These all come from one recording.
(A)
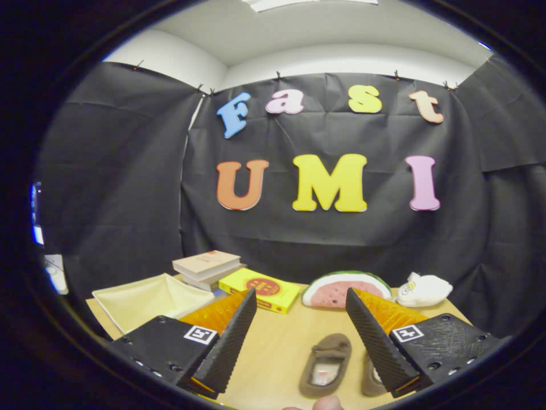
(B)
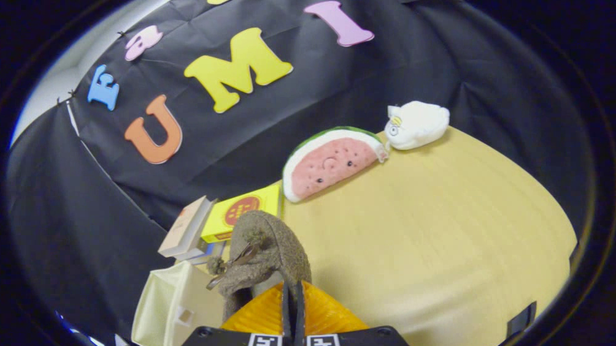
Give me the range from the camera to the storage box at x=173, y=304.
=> I'd estimate 19.2 cm.
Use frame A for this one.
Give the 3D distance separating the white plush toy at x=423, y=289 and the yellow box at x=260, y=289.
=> Just about 55.0 cm.
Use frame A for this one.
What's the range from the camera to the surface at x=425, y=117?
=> The depth is 62.0 cm.
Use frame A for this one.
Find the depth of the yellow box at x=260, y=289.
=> About 57.0 cm.
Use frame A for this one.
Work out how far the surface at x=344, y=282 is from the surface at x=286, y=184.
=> Roughly 59.6 cm.
